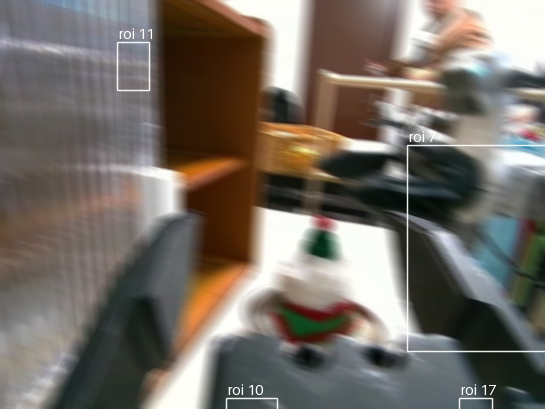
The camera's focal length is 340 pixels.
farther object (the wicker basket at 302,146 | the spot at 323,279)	The wicker basket at 302,146
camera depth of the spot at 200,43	421mm
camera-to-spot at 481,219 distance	287mm
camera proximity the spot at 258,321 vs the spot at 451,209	The spot at 451,209
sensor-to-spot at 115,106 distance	210mm
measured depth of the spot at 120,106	215mm
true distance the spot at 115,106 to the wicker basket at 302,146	904mm
